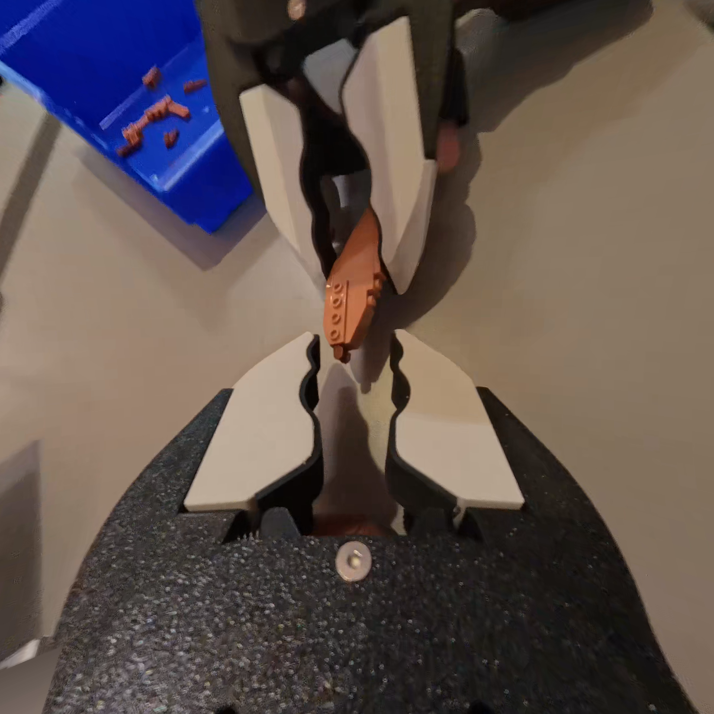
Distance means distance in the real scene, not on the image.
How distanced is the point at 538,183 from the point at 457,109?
2.97 inches

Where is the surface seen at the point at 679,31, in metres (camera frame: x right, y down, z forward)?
(0.197, -0.199, 0.183)

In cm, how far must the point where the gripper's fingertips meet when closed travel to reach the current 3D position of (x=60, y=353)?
24.0

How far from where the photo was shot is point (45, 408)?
0.694ft

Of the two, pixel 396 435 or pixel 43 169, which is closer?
pixel 396 435

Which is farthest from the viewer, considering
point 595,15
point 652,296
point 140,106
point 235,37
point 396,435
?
point 140,106

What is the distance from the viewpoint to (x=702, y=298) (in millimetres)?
131

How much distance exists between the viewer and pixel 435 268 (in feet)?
0.560

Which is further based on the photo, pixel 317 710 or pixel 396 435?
pixel 396 435

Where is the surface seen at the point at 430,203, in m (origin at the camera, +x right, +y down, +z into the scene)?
(0.030, -0.064, 0.125)

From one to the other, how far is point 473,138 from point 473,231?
0.247 feet

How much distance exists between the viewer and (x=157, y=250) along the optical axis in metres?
0.240

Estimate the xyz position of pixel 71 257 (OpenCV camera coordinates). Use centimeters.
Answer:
(-25.5, -8.9, 26.8)

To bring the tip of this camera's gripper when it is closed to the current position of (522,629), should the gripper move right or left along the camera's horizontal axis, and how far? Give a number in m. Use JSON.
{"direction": "right", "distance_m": 0.024}

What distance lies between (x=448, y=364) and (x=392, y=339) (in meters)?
0.026

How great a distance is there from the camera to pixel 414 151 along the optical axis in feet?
0.366

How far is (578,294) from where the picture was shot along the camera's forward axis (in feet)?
0.477

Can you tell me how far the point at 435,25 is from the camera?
9.5 cm

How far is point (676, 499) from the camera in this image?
111 millimetres

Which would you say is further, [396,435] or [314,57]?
[314,57]

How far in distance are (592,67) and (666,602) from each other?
28.7 cm

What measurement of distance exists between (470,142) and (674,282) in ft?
0.461

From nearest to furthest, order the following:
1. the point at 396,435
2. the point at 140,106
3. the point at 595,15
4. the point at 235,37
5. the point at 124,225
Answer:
the point at 396,435
the point at 235,37
the point at 595,15
the point at 124,225
the point at 140,106

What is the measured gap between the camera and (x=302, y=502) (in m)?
0.073

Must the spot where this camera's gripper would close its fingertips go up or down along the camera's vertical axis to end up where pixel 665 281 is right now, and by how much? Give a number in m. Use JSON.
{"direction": "up", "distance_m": 0.025}

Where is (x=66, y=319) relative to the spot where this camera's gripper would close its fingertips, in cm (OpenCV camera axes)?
(-23.2, -2.1, 9.5)
